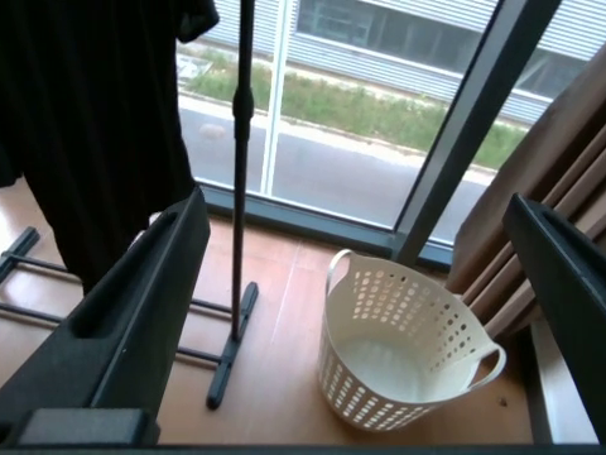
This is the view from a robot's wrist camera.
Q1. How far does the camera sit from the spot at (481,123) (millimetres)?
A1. around 963 mm

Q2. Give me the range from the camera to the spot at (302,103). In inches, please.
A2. around 48.2 in

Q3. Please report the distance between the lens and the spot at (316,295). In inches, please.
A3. around 54.1 in

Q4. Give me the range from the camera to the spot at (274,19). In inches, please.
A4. around 41.0 in

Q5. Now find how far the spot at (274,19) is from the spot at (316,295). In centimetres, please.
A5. around 83.5 cm

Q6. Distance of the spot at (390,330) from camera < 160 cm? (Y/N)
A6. Y

